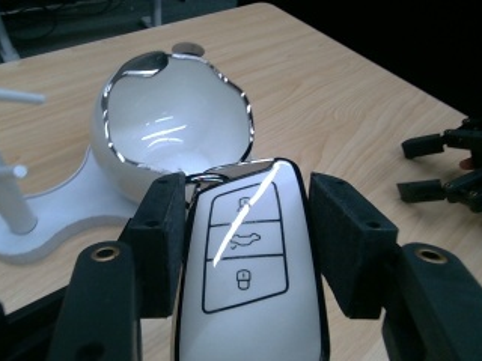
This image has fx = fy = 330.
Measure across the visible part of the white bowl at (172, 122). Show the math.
Real span ~ 13.5 cm
Opposite edges: (90, 147), (240, 89)
Span in the image = sqrt((240 - 90)**2 + (147 - 89)**2) = 161 px
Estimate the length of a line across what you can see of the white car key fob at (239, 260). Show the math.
Real span ~ 3.3 cm
Opposite edges: (187, 260), (312, 260)
Span in the image = 312 - 187 = 125 px
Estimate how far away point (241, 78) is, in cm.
46.1
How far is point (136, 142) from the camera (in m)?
0.315
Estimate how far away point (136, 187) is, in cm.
23.7
